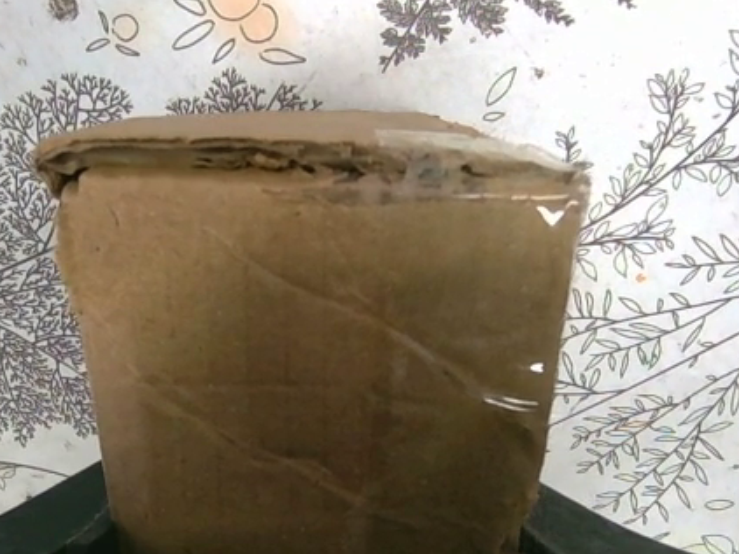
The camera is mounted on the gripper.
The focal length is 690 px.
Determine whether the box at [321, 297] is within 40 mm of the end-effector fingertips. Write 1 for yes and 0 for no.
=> 0
